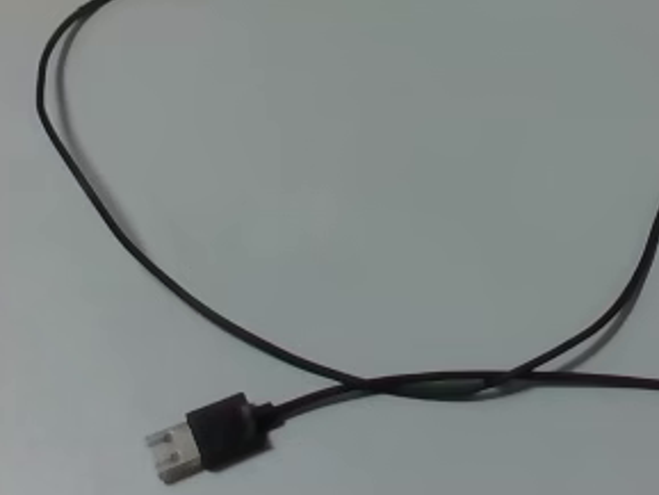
From the camera's viewpoint, is the plug seen at (201,439) closer in than the spot at (534,60)? (yes/no)
Yes.
Work out how far the spot at (331,409) is from the camera's viewpoint.
Approximately 36.9 centimetres.
The spot at (623,206) to the plug seen at (201,439), how far?
Approximately 14.0 centimetres.
How long would a straight line from the spot at (464,74) to the spot at (304,201) be?
Approximately 6.9 centimetres.
How far from the spot at (169,304) is the spot at (331,409)?
Approximately 5.8 centimetres.
